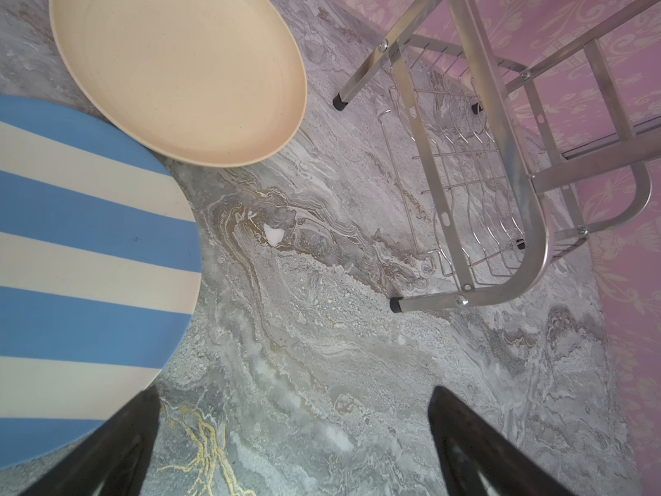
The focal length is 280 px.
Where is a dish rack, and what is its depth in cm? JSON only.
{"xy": [491, 242], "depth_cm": 42.8}
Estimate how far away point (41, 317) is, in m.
0.169
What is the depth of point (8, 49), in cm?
19.2
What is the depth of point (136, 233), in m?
0.201
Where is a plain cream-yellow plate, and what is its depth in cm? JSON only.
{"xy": [191, 71], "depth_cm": 24.9}
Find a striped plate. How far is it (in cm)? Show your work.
Location: (50, 246)
Edges: (50, 103), (50, 450)
Apparent size = 450 − 103 = 347 px
Real size ≈ 20.0 cm
Distance from the camera = focal length × real size ÷ apparent size = 280 × 20.0 ÷ 347 = 16.1 cm
